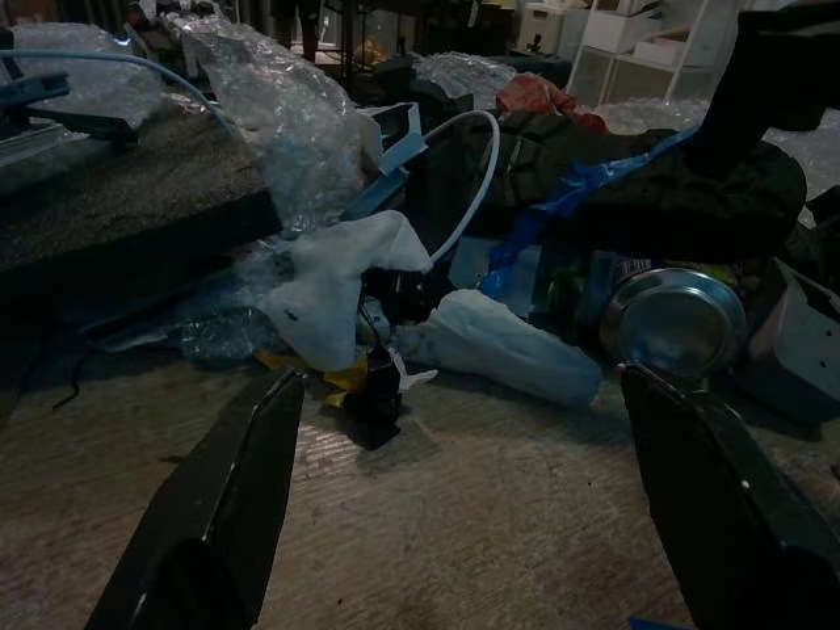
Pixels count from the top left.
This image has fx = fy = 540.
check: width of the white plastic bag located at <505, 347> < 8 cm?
yes
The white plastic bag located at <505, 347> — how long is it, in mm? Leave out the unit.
78
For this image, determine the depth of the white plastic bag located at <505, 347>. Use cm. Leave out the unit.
22.6
